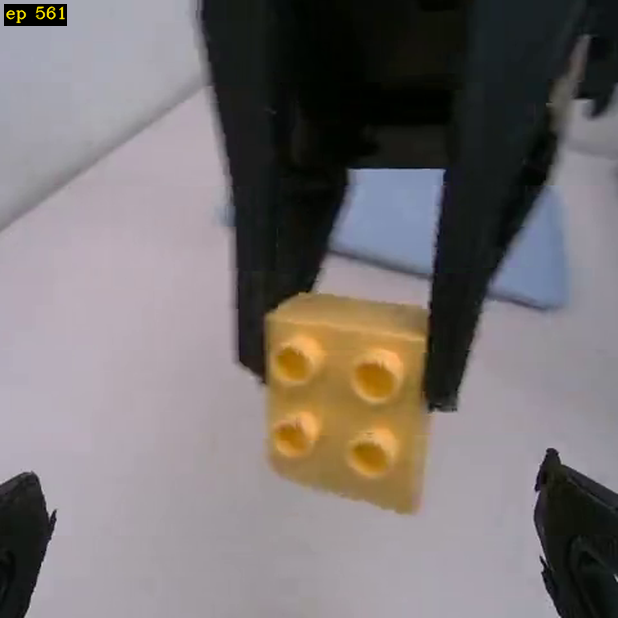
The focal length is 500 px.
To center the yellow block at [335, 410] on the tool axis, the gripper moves 8 millimeters to the right and 15 millimeters up.
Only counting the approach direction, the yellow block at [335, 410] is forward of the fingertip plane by 7 millimeters.
